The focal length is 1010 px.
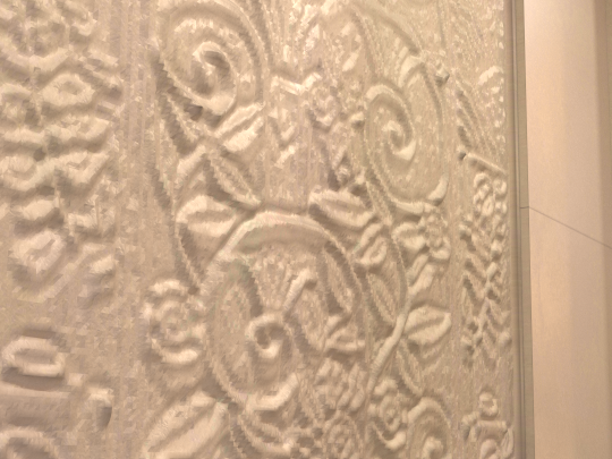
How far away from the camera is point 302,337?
43.8 inches

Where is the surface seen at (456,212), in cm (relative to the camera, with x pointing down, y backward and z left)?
(-2, -147, -22)

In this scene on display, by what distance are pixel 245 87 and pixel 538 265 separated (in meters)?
0.74

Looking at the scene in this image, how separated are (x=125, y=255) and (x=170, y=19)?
0.81 feet

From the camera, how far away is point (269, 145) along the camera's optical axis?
3.63ft

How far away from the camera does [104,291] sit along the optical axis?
87cm

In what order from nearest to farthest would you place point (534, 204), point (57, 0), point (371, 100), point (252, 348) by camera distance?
point (57, 0), point (252, 348), point (371, 100), point (534, 204)

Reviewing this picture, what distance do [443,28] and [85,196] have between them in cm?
78

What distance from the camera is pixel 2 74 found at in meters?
0.82

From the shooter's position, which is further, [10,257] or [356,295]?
[356,295]

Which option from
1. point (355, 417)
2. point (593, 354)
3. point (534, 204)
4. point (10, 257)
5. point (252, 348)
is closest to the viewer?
point (10, 257)

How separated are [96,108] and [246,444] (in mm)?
365

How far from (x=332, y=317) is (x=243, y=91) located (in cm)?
28

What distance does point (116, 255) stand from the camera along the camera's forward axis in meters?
0.90

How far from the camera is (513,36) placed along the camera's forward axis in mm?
1690

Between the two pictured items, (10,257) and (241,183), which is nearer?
(10,257)

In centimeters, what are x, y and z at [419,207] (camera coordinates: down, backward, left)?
(-3, -137, -16)

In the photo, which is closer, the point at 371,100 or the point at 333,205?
the point at 333,205

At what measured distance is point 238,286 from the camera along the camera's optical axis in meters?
1.04

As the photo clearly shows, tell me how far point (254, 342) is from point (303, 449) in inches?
5.7

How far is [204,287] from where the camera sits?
993 mm

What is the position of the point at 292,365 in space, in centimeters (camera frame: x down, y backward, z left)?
(15, -110, 1)

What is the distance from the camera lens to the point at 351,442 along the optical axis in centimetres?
118
